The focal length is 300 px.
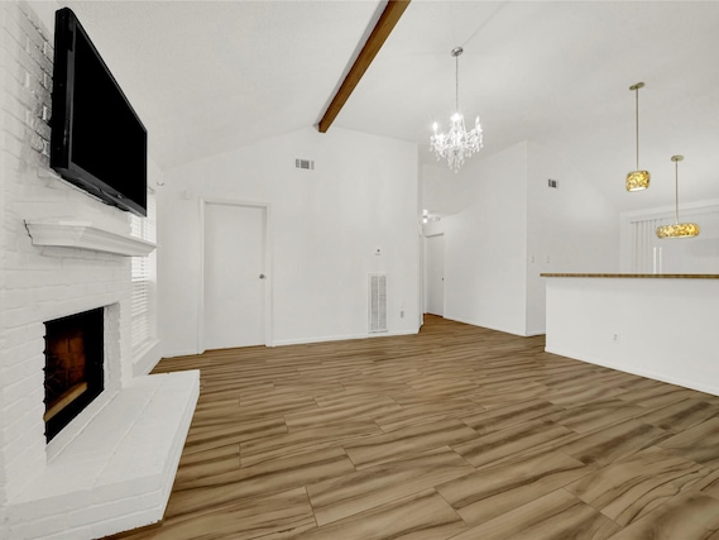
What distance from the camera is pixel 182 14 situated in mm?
1848

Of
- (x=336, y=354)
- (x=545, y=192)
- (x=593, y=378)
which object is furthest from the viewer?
(x=545, y=192)

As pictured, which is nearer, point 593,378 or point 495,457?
point 495,457

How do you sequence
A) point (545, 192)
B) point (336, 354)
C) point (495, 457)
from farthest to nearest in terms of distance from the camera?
point (545, 192)
point (336, 354)
point (495, 457)

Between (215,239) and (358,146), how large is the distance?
2.73m

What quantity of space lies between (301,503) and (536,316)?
5.28 meters

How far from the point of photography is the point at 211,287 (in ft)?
14.2

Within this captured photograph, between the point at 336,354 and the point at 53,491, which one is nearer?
the point at 53,491

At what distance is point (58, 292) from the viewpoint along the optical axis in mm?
1503

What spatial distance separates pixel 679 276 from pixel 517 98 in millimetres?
2899

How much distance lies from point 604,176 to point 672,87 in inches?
86.1

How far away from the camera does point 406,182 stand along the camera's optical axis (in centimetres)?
543

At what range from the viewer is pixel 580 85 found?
404cm

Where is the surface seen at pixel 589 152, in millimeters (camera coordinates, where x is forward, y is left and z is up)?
(5718, -4306, 2208)

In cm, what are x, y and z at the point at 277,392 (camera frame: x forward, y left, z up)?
(280, 77, -114)

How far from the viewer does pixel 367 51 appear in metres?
2.97

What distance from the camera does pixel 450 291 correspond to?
7171 mm

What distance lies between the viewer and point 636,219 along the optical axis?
6.71m

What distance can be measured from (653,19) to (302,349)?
5.38 meters

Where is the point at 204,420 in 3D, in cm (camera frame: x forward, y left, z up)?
(226, 117, -113)

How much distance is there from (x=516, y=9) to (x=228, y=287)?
15.1 feet

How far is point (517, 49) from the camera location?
10.9 ft

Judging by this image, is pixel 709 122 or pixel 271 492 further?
pixel 709 122
